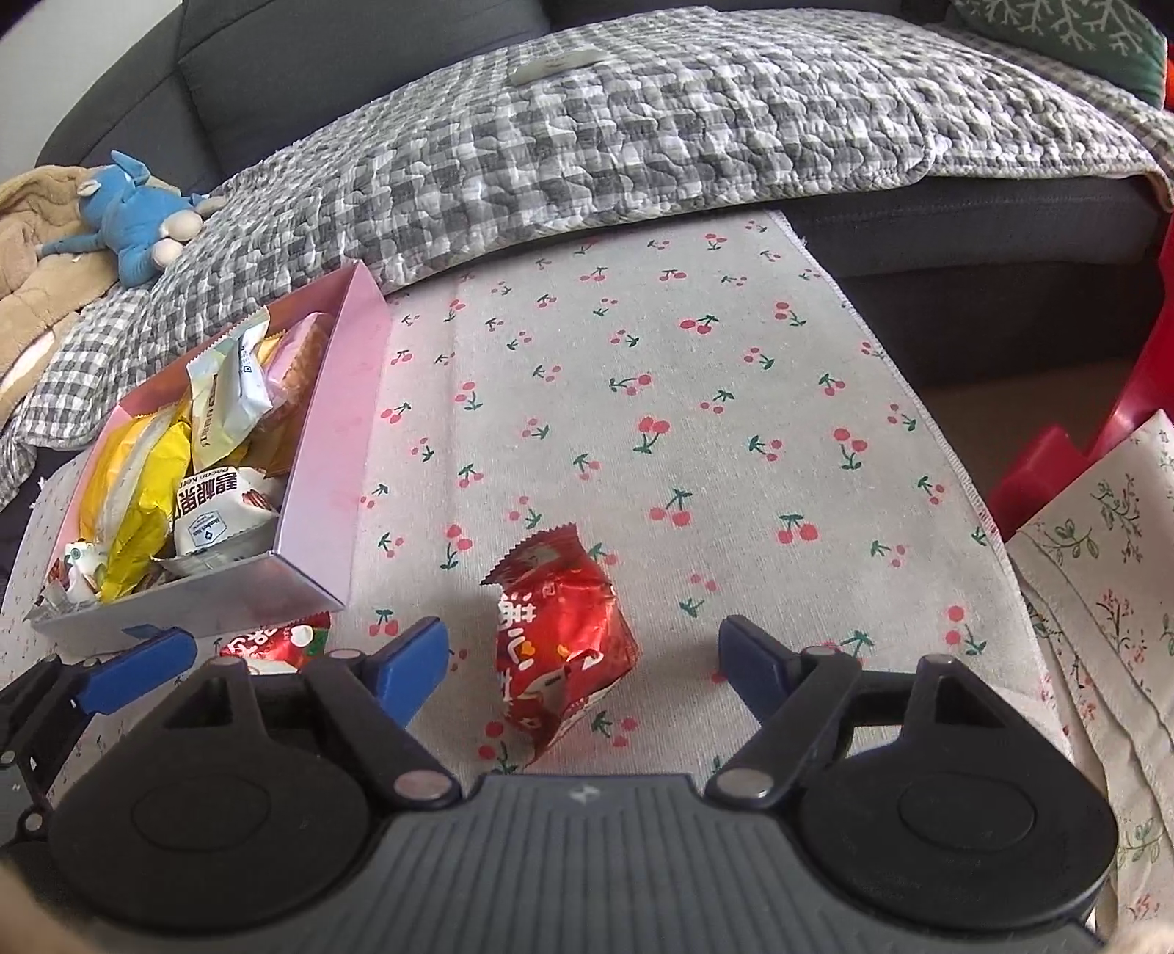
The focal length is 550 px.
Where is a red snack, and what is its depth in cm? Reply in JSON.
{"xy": [564, 637], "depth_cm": 14.1}
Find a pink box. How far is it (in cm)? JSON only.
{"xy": [303, 577], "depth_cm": 17.9}
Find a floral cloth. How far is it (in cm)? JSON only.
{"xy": [674, 389], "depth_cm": 22.4}
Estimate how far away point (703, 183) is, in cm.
28.0
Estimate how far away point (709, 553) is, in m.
0.180
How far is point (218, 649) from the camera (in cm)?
20.9
